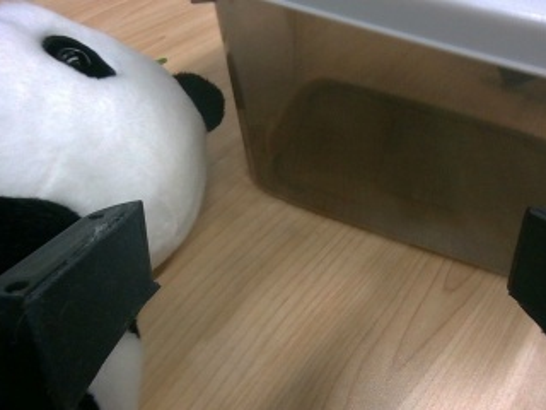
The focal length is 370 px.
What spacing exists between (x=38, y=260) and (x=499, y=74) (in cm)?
12.3

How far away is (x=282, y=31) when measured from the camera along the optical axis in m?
0.127

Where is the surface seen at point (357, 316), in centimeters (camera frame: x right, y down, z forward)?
(4.1, 5.4, 17.5)

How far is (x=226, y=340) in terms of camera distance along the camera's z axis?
169 millimetres

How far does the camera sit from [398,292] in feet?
0.596

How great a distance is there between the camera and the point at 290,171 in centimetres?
18.9

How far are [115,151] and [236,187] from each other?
96mm

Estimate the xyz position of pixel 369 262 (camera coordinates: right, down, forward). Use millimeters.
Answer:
(51, 30, 192)

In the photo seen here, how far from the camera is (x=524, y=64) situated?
0.100m

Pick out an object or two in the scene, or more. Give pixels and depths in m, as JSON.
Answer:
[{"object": "panda", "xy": [62, 128], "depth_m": 0.122}, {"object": "box", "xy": [412, 163], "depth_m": 0.147}]

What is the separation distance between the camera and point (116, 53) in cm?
14.9

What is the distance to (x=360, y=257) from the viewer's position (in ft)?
0.635

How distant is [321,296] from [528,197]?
9.9 cm

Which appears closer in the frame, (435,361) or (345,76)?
(345,76)

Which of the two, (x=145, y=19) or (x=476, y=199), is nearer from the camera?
(x=476, y=199)

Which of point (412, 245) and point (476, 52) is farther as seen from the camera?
point (412, 245)

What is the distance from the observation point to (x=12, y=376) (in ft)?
0.188

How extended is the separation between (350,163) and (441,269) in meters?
0.079
